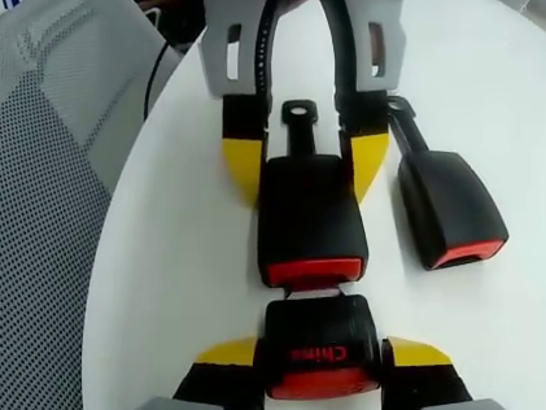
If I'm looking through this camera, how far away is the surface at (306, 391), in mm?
about 94 millimeters

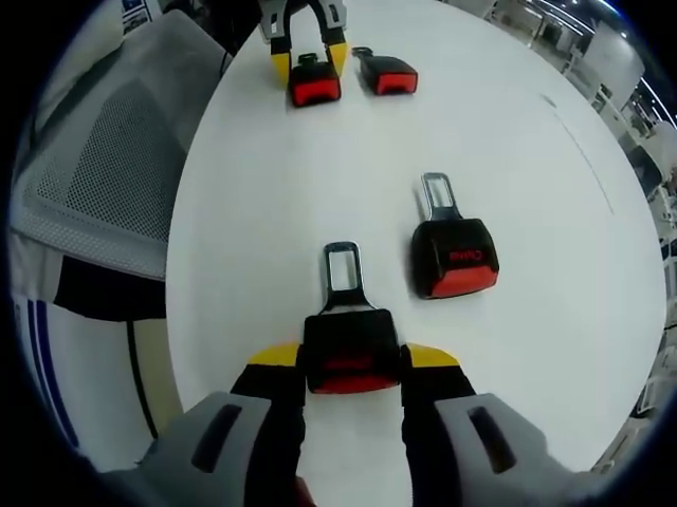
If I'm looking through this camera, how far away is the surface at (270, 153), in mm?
about 179 millimeters

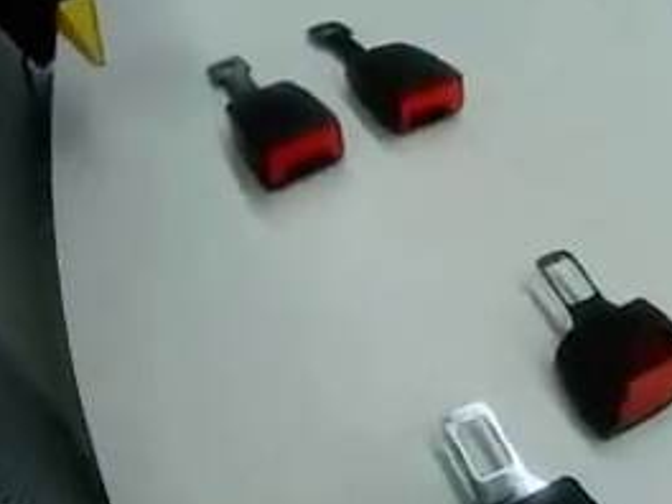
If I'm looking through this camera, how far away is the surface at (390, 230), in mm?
about 280 millimeters

